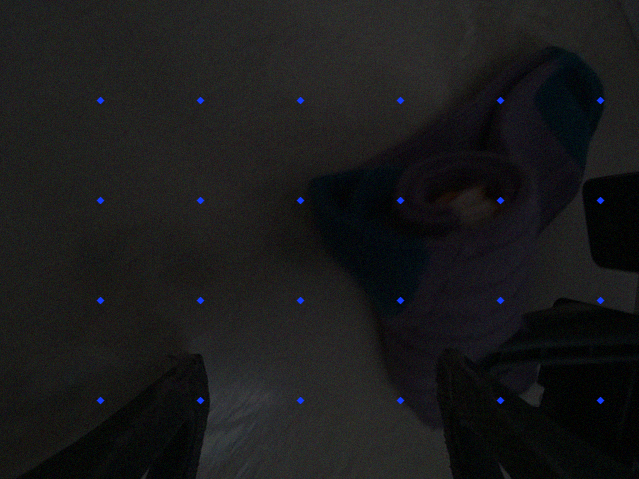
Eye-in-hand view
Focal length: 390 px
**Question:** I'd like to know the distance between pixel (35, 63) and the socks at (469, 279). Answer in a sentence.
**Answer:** distance from pixel (35, 63) to the socks at (469, 279) is roughly 4.3 inches

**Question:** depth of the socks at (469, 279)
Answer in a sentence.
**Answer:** In this image, the depth of the socks at (469, 279) is roughly 4.1 inches.

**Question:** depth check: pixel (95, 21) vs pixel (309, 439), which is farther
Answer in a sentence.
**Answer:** Between pixel (95, 21) and pixel (309, 439), the more distant from the lens is pixel (309, 439).

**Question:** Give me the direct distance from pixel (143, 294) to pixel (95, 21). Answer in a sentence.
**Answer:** Going straight from pixel (143, 294) to pixel (95, 21) covers 2.3 inches.

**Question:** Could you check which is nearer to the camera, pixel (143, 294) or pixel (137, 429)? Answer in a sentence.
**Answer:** Measured from the camera, the closer of pixel (143, 294) and pixel (137, 429) is pixel (137, 429).

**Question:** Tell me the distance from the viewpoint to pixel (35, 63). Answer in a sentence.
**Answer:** In camera coordinates, pixel (35, 63) has a depth of 2.9 inches.

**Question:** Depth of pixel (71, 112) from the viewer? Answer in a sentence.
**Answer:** Pixel (71, 112) appears at a camera distance of 3.0 inches.

